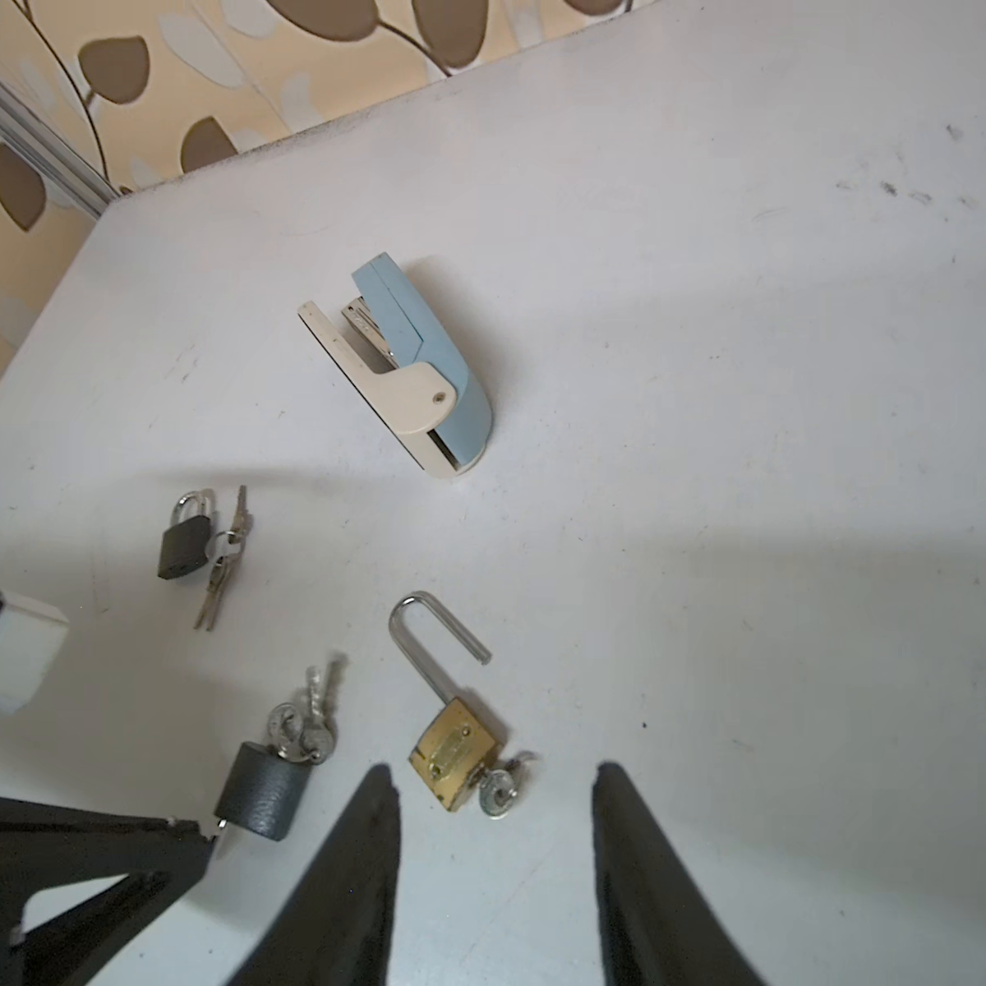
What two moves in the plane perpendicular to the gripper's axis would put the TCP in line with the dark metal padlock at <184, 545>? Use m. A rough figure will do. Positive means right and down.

-0.18, 0.09

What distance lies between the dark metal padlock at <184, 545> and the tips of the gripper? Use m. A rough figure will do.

0.30

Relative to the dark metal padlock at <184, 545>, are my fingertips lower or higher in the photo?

lower

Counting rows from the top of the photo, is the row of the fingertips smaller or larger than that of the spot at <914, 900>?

smaller

